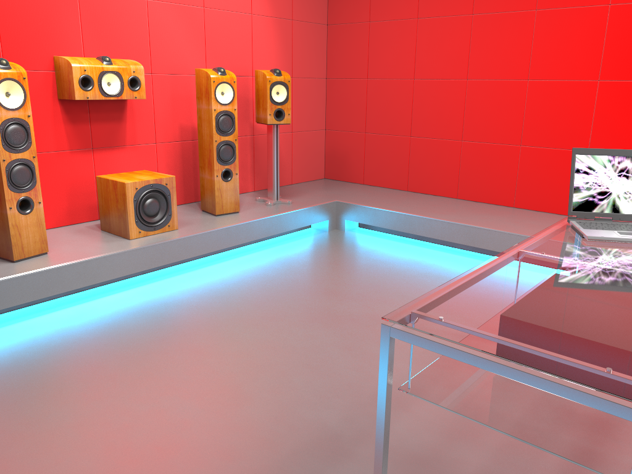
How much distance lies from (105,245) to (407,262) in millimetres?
1986

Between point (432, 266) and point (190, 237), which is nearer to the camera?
point (190, 237)

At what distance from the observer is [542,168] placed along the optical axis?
167 inches

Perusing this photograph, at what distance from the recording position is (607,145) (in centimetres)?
393

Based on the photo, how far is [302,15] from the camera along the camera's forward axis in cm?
502

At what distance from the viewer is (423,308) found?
129cm

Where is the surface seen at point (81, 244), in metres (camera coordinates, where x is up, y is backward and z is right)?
(-0.04, -3.29, -1.41)

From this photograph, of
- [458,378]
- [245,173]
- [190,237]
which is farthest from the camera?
[245,173]

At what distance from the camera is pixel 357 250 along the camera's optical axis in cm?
411

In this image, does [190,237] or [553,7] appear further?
[553,7]

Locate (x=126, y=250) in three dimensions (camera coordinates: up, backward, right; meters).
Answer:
(-0.08, -3.18, -1.10)

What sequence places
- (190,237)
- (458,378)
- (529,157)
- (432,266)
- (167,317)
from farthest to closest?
(529,157) → (432,266) → (190,237) → (167,317) → (458,378)

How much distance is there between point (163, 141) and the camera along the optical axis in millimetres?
4149

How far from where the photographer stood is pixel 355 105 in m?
5.27

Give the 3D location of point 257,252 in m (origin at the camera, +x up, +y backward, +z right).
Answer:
(-0.11, -4.03, -0.43)

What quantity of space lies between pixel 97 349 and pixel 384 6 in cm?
383

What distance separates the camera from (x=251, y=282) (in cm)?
341

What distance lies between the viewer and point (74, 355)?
2.48 meters

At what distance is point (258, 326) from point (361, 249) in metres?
1.54

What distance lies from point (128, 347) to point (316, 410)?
3.31 feet

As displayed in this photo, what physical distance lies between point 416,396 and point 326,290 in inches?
78.5

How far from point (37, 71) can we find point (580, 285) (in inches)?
130

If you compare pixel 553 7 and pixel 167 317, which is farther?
pixel 553 7
